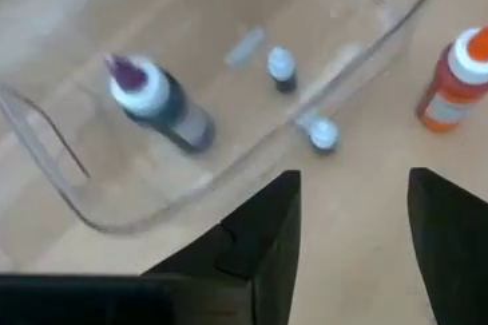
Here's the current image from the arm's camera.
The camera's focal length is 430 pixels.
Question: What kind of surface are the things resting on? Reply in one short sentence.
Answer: They are on a light tan, wood-like surface.

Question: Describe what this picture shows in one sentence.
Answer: A dark gripper is held above some bottles with coloured and white caps, a few of them in a clear plastic container and others outside it.

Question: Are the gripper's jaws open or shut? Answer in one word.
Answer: Open

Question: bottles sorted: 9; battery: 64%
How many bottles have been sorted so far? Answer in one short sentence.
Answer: So far, 9 bottles have been sorted.

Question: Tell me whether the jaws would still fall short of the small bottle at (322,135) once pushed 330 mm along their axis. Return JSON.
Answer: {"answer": false}

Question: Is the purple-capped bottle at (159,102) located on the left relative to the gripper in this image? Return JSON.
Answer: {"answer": true}

